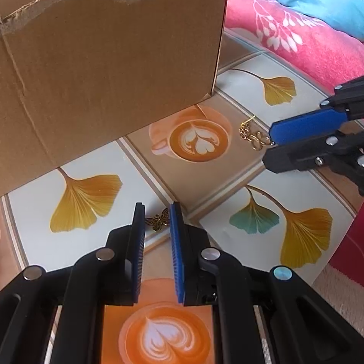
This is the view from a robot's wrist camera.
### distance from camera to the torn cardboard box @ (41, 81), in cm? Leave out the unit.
9.2

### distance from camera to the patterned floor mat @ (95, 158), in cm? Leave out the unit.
15.2

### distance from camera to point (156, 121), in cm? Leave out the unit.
17.4

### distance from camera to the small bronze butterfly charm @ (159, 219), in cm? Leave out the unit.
13.3

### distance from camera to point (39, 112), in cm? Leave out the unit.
10.5

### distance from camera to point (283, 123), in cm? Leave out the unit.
15.4

